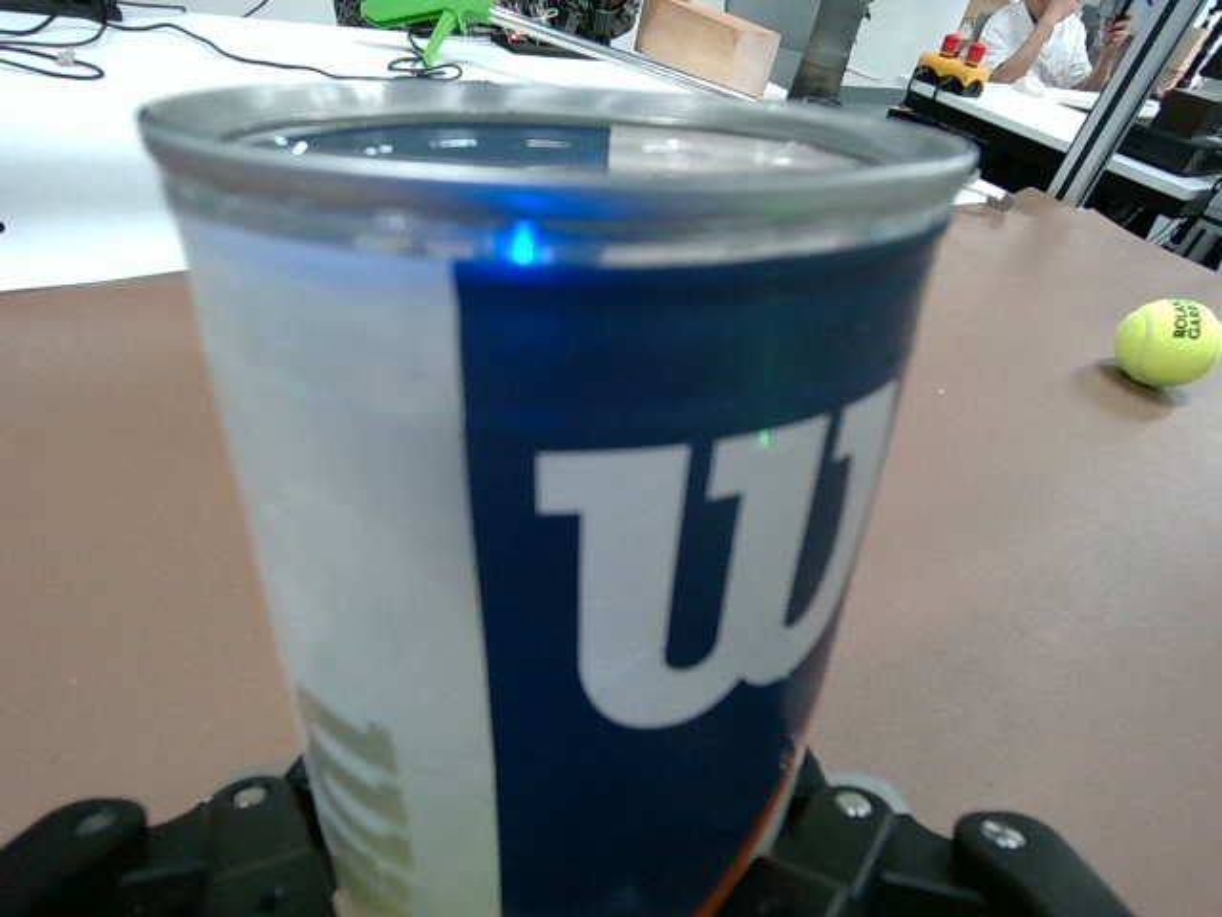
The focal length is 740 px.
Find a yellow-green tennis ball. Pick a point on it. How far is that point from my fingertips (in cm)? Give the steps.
Where the fingertips would meet: pixel (570, 746), depth ≈ 16.4 cm
Yellow-green tennis ball: pixel (1169, 342), depth ≈ 54.7 cm
Ahead = object depth - fingertip depth = 54.7 - 16.4 = 38.3 cm
Right of the fingertips ≈ 42.3 cm
Down from the fingertips ≈ -15.4 cm
Total distance = sqrt(ahead^2 + right^2 + down^2) = sqrt(38.3^2 + 42.3^2 + (-15.4)^2) = 59.1 cm
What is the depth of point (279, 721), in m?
0.234
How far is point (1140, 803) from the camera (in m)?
0.273
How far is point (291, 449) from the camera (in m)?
0.070
